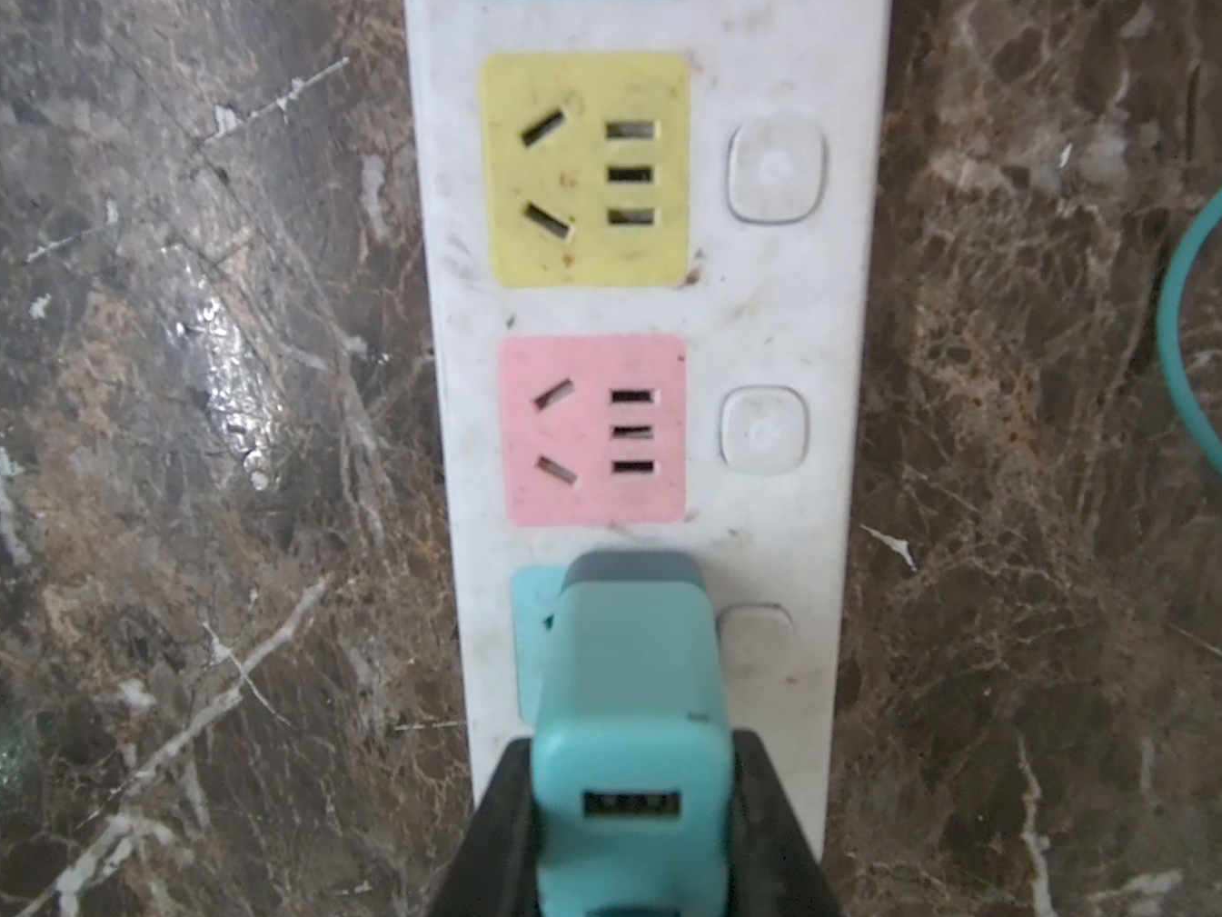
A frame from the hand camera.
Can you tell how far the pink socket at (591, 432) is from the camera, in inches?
I'd estimate 4 in.
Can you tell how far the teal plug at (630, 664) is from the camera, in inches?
I'd estimate 3 in.
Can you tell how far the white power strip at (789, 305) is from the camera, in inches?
I'd estimate 4 in.
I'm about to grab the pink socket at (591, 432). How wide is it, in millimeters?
34 mm, roughly.
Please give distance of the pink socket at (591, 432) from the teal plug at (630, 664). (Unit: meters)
The distance is about 0.04 m.
